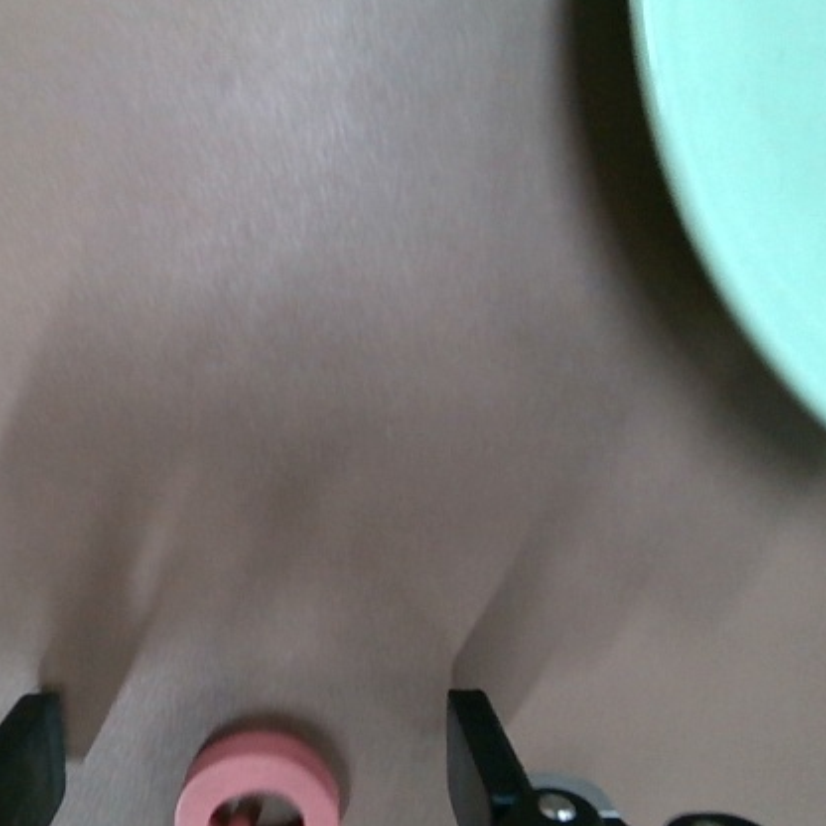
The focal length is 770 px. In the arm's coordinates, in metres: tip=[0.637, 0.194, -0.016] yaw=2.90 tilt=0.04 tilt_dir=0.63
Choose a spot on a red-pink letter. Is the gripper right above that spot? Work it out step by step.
Red-pink letter: at (257, 821)
Going straight down, the gripper lands at: (253, 713)
Error right in the picture ≈ 0.001 m
Error up in the picture ≈ -0.018 m
Picture right, in the arm's axes = (cos(yaw), sin(yaw)) = (cos(2.90), sin(2.90)) = (-0.971, 0.239)
Picture up, in the arm's axes = (-sin(yaw), cos(yaw)) = (-0.239, -0.971)
Move = error right × picture right + error up × picture up = 0.001 × (-0.971, 0.239) + (-0.018) × (-0.239, -0.971) = (0.003, 0.018) m
Target = tip + move = (0.637, 0.194) + (0.003, 0.018) = (0.640, 0.212) m
Distance to move = √(0.003² + 0.018²) = 0.018 m
Lined up (within 0.02 m)? 0.018 < 0.02, so yes
